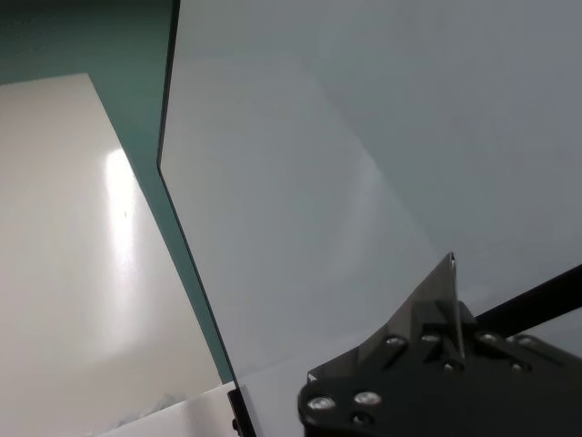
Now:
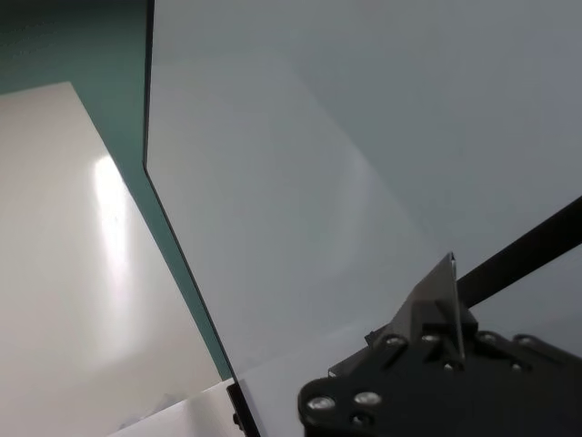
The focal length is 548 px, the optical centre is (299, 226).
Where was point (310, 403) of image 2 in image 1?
on the gripper
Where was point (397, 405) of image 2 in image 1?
on the gripper
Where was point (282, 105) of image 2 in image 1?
[302, 118]
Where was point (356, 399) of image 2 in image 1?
on the gripper
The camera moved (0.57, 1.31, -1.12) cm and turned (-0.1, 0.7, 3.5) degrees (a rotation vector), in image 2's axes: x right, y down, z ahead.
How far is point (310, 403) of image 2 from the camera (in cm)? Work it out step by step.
Same point in image 1: it moves with the camera, so can't triangulate
Depth: about 11.4 cm
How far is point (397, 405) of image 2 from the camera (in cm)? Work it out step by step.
Same point in image 1: it moves with the camera, so can't triangulate
Depth: about 11.2 cm
